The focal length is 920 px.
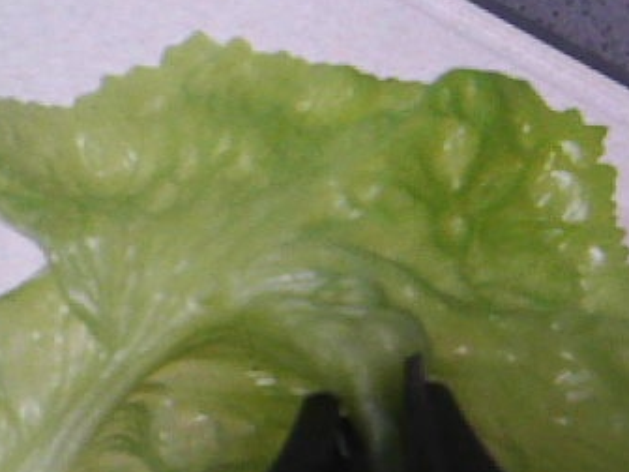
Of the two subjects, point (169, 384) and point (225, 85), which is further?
point (225, 85)

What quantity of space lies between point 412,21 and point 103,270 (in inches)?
4.83

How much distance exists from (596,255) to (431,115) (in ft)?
0.125

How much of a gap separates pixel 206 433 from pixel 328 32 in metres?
0.125

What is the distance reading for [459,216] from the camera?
15.1cm

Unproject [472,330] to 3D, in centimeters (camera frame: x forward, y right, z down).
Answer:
(13.5, 2.3, 1.4)

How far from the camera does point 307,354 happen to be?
0.401ft

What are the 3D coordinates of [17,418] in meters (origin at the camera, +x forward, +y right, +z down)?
(0.144, -0.045, 0.027)

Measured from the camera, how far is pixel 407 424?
102 mm

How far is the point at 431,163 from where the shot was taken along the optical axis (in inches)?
5.97

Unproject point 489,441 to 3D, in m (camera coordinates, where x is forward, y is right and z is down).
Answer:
(0.128, 0.024, 0.028)

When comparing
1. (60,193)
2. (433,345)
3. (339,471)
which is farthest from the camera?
(60,193)

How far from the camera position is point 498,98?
6.39 inches

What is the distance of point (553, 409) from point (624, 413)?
0.012m

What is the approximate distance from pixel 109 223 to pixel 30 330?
2.1cm

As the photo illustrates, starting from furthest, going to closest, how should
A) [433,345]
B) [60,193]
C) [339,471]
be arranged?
[60,193] → [433,345] → [339,471]

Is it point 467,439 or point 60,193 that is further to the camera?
point 60,193

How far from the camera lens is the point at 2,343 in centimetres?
15.1

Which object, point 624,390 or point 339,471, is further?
point 624,390

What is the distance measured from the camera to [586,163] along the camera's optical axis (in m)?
0.167

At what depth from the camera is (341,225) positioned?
5.56 inches

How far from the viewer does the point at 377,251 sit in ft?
0.459
